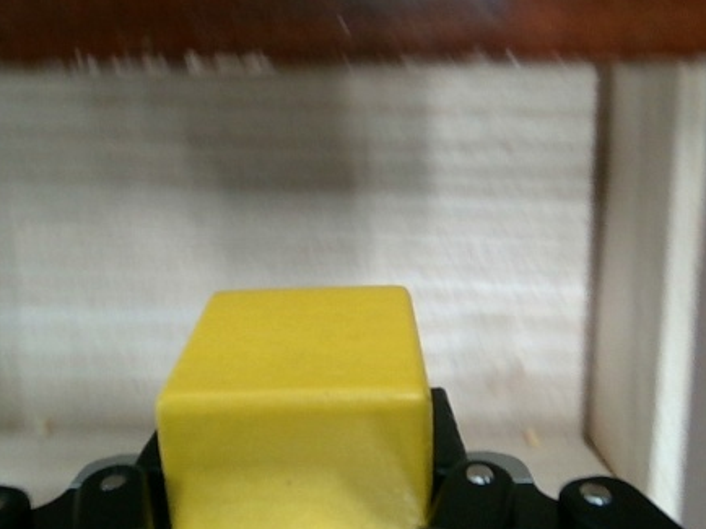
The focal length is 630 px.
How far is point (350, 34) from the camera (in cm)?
15.1
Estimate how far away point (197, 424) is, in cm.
11.4
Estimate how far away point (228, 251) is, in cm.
24.7
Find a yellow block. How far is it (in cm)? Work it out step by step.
Position in the image: (296, 414)
Endpoints: (161, 438), (430, 429)
Apparent size = sqrt((430 - 161)^2 + (438 - 429)^2) = 269 px
Physical size ≈ 4.9 cm
Depth = focal length * physical size / apparent size = 630 * 4.9 / 269 = 11.5 cm
